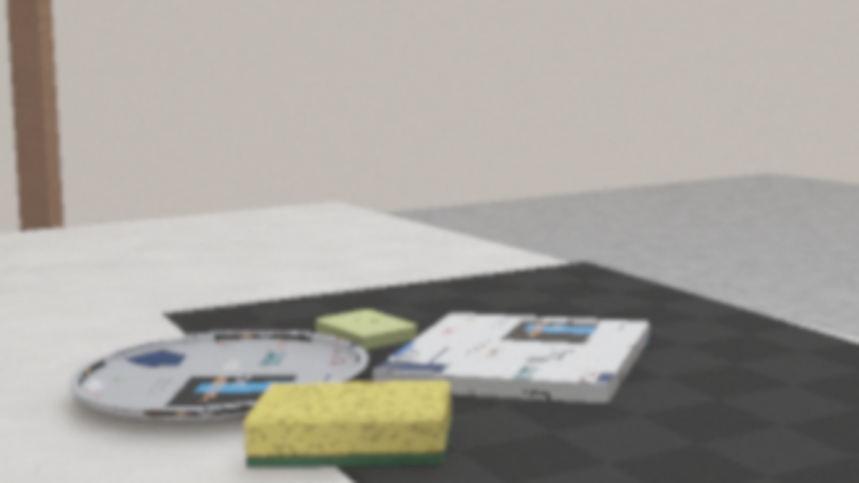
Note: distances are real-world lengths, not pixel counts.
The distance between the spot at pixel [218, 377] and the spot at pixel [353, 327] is 11.9 cm.
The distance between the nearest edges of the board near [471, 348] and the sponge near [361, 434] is 5.7 cm.
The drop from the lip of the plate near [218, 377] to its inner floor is 1.0 cm.
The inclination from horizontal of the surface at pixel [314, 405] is 1 degree.
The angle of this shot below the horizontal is 10 degrees.
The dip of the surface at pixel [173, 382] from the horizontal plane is 0 degrees.
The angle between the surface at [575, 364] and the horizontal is 0 degrees.
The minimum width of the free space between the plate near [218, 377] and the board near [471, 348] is 0.6 cm.
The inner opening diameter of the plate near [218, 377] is 16.4 cm.
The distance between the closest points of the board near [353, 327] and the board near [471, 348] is 1.6 cm.
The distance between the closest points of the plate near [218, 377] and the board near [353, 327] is 2.6 cm.
